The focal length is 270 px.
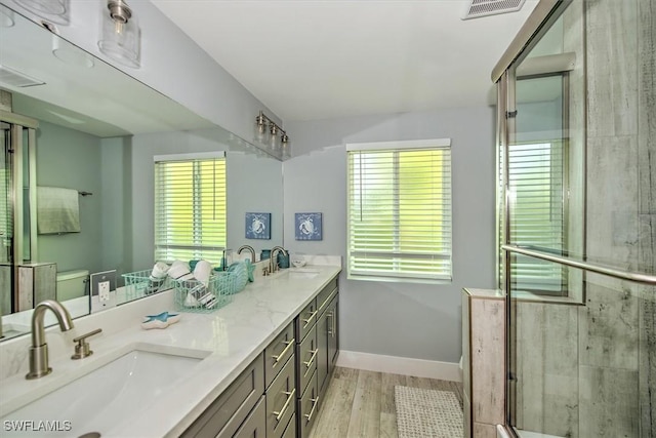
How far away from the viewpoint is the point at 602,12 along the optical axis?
1.20 metres

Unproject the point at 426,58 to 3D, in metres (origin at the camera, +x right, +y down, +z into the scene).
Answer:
(0.63, -1.02, 1.72)

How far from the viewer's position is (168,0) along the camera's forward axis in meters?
1.23

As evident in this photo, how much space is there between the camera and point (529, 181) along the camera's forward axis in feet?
4.68

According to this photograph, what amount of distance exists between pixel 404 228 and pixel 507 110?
4.45 ft

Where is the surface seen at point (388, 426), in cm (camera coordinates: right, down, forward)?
(43, 144, 188)

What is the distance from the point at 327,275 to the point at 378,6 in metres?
1.79

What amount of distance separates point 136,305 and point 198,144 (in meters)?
0.95

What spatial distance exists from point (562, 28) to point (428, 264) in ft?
6.11

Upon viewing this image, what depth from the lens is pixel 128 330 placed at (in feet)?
3.77

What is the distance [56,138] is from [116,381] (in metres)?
0.87

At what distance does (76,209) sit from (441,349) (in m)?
2.74

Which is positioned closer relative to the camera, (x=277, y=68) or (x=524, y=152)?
(x=524, y=152)

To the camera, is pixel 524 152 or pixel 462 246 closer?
pixel 524 152

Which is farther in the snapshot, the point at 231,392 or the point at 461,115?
the point at 461,115

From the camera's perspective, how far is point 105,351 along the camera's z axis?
37.7 inches

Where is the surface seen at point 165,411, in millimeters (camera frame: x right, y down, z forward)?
(-390, 463, 647)

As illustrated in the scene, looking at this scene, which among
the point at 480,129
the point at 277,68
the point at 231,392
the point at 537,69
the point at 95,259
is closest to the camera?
the point at 231,392

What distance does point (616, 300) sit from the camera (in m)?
1.24

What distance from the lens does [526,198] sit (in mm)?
1432

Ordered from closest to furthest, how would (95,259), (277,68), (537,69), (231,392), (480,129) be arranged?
1. (231,392)
2. (95,259)
3. (537,69)
4. (277,68)
5. (480,129)

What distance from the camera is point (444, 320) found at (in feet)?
8.05

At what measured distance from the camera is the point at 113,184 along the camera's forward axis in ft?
3.75
